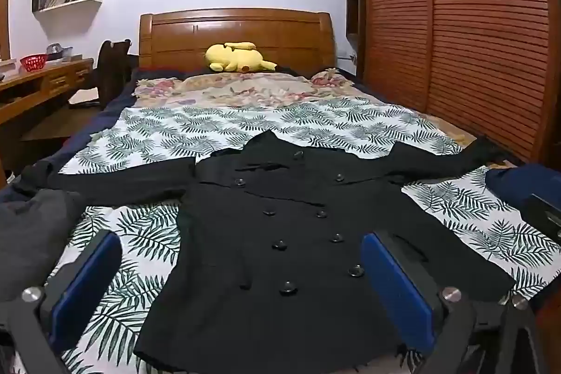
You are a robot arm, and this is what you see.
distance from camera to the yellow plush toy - 183.0 centimetres.
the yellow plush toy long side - 40.2 centimetres.
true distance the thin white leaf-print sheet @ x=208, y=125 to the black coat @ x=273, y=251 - 68.9 centimetres.
